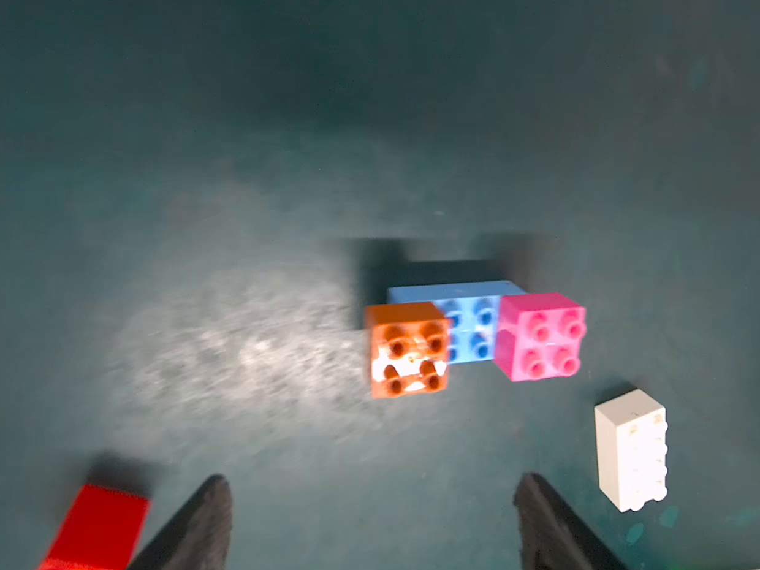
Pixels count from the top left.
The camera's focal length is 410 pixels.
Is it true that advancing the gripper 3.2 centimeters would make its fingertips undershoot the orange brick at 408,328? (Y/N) Y
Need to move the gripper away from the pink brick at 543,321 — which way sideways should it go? left
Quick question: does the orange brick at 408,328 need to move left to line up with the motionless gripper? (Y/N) Y
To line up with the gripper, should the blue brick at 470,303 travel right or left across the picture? left
